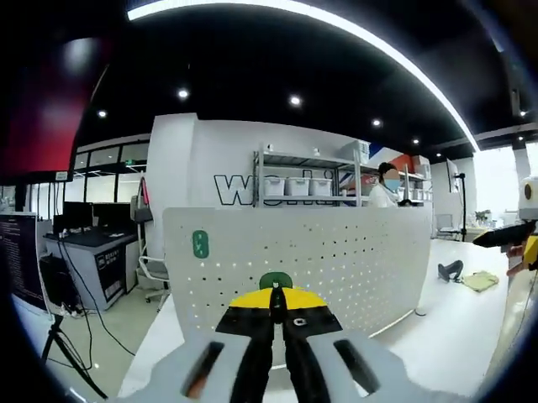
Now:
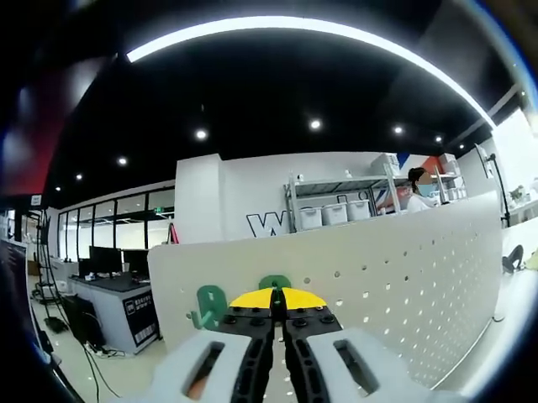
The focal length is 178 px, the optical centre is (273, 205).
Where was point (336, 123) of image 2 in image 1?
[316, 103]
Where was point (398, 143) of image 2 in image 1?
[373, 135]
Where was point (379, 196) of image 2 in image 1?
[344, 177]
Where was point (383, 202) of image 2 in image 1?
[346, 185]
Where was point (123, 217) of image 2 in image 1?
[94, 170]
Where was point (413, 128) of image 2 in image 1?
[392, 125]
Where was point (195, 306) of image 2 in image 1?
[191, 240]
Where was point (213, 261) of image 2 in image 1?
[204, 216]
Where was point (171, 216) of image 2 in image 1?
[143, 170]
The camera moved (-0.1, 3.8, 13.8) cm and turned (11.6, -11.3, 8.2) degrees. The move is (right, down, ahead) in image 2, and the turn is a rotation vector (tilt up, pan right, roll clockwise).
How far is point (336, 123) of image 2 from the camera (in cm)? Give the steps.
Same point in image 1: (316, 103)
Lens distortion: too large to triangulate
Estimated depth ≈ 263.1 cm
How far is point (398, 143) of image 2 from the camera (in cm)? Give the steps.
Same point in image 1: (373, 135)
Lens distortion: too large to triangulate
Estimated depth ≈ 300.1 cm
